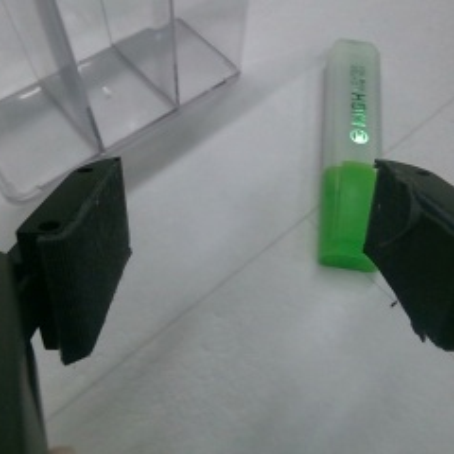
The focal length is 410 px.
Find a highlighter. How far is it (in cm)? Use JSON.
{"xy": [349, 150], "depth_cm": 16.9}
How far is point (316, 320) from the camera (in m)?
0.148
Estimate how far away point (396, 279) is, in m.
0.099
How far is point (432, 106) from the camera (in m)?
0.199
